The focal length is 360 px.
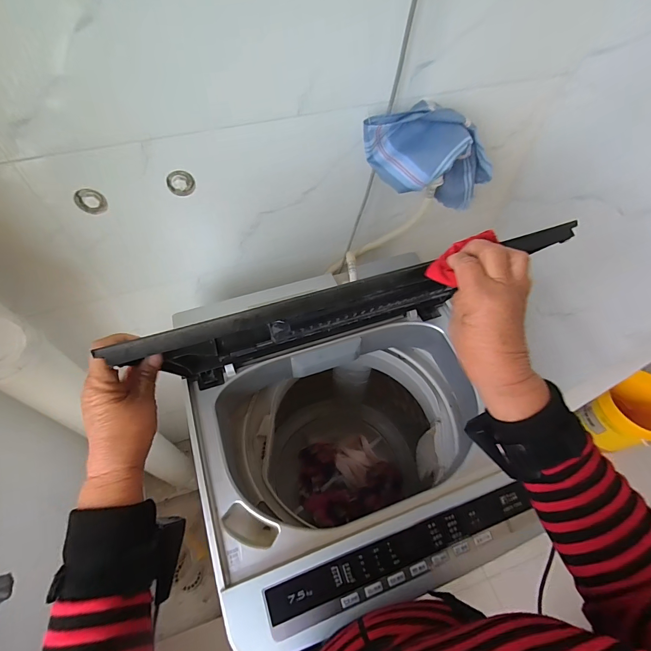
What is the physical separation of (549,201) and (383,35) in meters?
0.55

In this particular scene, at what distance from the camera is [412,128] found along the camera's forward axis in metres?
0.62

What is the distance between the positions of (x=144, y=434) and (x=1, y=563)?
576 mm

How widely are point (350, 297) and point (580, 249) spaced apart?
696 mm

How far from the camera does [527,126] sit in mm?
738

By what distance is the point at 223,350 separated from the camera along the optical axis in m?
0.41

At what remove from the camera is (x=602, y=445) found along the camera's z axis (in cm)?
144.7

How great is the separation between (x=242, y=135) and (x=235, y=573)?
0.69 metres

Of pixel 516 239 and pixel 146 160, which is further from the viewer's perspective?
pixel 146 160

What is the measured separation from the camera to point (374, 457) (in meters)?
1.12

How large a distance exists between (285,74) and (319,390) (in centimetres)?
87.0

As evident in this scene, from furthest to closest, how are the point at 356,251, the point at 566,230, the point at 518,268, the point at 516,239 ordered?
the point at 356,251 > the point at 516,239 > the point at 566,230 > the point at 518,268

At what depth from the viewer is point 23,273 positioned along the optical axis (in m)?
0.62

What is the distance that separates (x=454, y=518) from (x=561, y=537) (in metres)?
0.23

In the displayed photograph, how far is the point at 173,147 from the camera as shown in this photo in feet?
1.98

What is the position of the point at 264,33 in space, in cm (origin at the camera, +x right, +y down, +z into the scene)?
(-8.9, -42.7, 52.4)

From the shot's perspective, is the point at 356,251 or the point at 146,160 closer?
the point at 146,160

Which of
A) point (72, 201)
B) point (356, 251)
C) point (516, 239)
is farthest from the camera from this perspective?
point (356, 251)

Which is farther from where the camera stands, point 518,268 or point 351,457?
point 351,457

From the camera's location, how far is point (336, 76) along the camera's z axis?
1.815ft

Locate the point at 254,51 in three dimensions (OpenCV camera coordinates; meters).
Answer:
(-0.106, -0.411, 0.537)

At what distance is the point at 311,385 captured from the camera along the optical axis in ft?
3.85

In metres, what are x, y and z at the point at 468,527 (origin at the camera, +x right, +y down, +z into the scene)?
(0.212, 0.301, 0.535)
